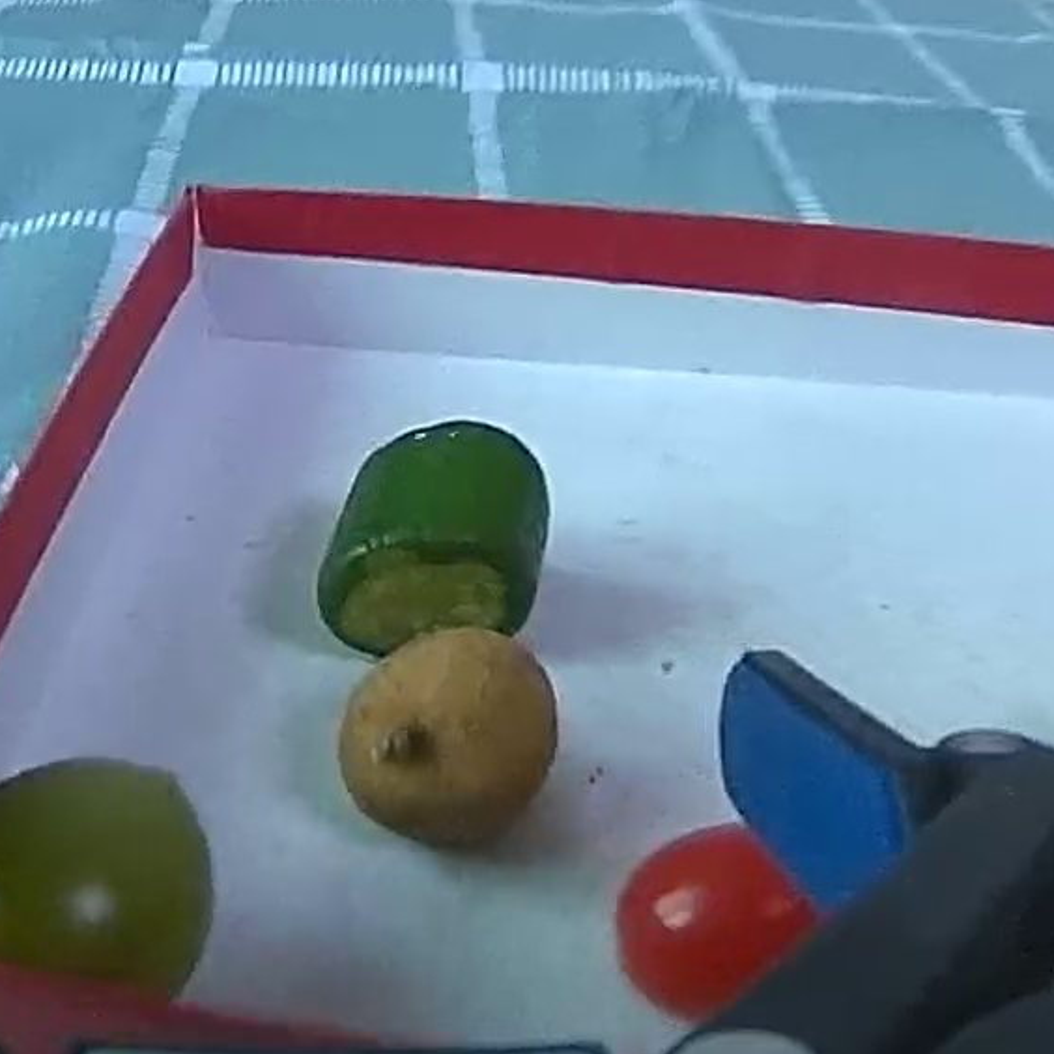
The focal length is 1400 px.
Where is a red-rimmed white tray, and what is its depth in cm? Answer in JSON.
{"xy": [963, 475], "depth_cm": 25.9}
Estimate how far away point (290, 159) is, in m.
0.389
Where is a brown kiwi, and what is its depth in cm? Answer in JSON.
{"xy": [445, 737], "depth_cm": 17.3}
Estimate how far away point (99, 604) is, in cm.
22.5
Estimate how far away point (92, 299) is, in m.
0.316
